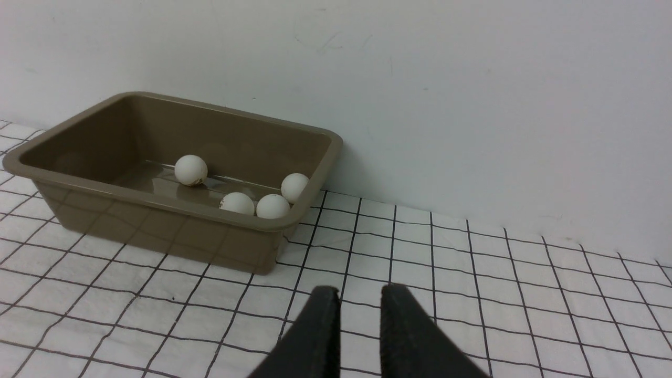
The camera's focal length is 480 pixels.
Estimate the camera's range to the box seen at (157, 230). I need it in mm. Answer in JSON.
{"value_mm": 487}
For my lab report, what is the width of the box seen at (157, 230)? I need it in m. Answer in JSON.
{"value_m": 0.310}
